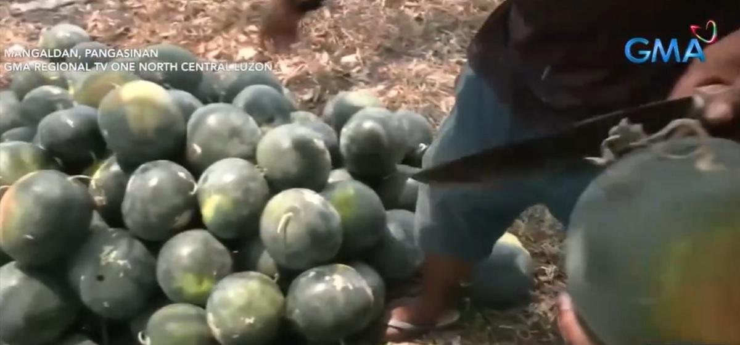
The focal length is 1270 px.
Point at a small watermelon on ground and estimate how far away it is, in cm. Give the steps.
Pixel: (113, 274)
Edge pixels: (93, 233), (134, 315)
Apparent span = sqrt((134 - 93)^2 + (315 - 233)^2) = 92 px
Actual span: about 22.0 cm
Distance from the camera = focal length * actual span / apparent span = 1270 * 22.0 / 92 = 303.7 cm
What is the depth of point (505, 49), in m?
2.77
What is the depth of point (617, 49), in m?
2.62
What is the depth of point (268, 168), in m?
3.18
